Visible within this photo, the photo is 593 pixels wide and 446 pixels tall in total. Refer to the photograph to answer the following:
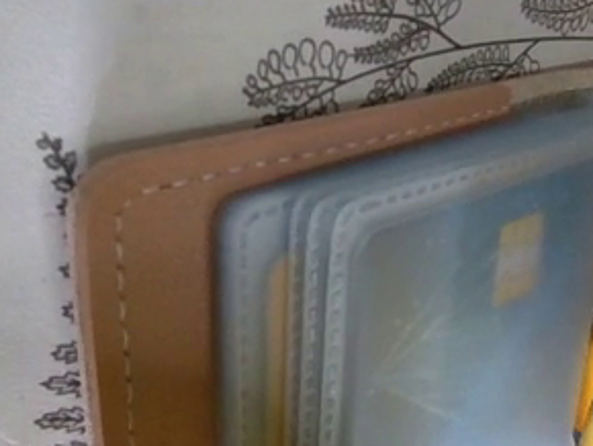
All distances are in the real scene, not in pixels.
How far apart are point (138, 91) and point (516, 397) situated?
70 millimetres

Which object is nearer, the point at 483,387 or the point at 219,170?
the point at 219,170

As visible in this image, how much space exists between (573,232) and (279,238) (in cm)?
4.9

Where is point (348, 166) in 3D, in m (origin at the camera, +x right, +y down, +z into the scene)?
(0.005, -0.006, 0.084)

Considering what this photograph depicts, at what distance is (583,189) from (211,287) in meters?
0.055

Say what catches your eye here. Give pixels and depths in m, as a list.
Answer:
- card holder (164, 375): 0.077 m
- teal-blue credit card (487, 314): 0.098 m

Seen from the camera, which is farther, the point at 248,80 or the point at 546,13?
the point at 546,13

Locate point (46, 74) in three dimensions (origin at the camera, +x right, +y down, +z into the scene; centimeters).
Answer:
(-2.0, -1.2, 6.4)

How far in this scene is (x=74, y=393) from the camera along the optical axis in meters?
0.076

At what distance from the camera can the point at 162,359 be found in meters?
0.076

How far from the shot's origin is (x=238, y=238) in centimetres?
7.5

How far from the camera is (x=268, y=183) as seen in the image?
78 millimetres

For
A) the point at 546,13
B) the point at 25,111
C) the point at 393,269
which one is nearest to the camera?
the point at 25,111

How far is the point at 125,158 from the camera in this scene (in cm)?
6.9

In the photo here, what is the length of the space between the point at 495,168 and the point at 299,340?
1.21 inches

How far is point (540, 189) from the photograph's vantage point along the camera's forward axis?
0.323 ft

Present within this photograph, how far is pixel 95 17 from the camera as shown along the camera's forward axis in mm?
65

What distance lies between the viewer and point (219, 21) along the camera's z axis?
7.3cm
